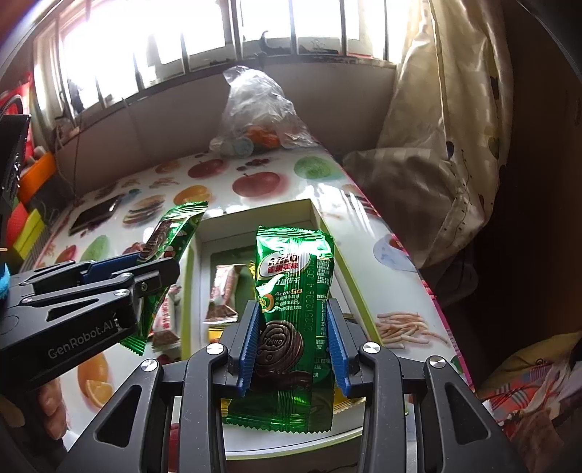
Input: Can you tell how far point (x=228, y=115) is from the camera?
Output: 0.392 metres
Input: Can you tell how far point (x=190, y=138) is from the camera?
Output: 0.504 metres
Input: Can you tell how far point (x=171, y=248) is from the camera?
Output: 0.148 metres
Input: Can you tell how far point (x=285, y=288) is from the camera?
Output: 0.121 metres
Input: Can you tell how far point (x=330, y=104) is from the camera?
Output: 0.516 metres
